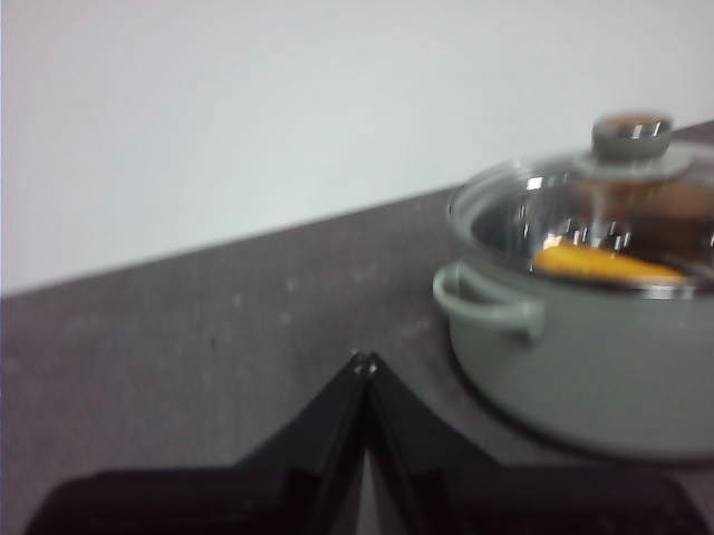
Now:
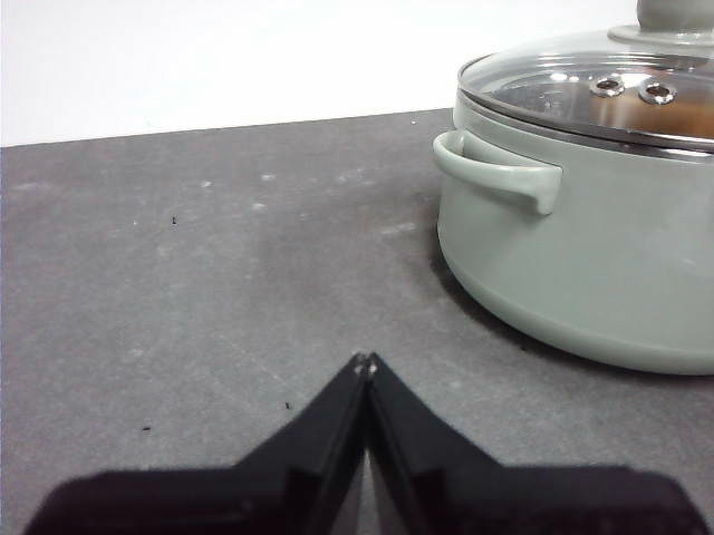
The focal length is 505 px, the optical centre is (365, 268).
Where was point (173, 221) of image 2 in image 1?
[212, 344]
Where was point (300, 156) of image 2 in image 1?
[318, 259]
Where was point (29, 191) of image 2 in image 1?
[82, 328]
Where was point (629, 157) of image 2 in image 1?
[597, 294]
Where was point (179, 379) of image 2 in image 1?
hidden
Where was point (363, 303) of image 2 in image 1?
hidden
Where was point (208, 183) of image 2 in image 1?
[238, 299]
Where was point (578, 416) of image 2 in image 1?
hidden
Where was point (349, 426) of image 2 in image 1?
on the gripper
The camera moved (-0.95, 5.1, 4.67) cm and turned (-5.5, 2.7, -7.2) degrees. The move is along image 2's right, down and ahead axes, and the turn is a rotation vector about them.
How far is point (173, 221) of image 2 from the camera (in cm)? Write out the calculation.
Same point in image 1: (212, 344)
Lens distortion: small
Without the rotation = (212, 344) rotated by (5.5, -2.7, 7.2) degrees = (182, 275)
Disparity in y = 275 − 221 = 54 px
Pixels from centre = 275 − 268 = 7 px
Depth = (focal length × move down − pixels from centre × move ahead) / disparity = (505 × 5.1 − 7 × 4.67) / 54 = (2575.5 − 32.69) / 54 = 2542.81 / 54 = 47.1 cm
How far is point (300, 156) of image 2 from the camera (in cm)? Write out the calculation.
Same point in image 1: (318, 259)
Lens distortion: small
Without the rotation = (318, 259) rotated by (5.5, -2.7, 7.2) degrees = (298, 203)
Disparity in y = 203 − 156 = 47 px
Pixels from centre = 203 − 268 = -65 px
Depth = (focal length × move down − pixels from centre × move ahead) / disparity = (505 × 5.1 − (-65) × 4.67) / 47 = (2575.5 − (-303.55)) / 47 = 2879.05 / 47 = 61.3 cm
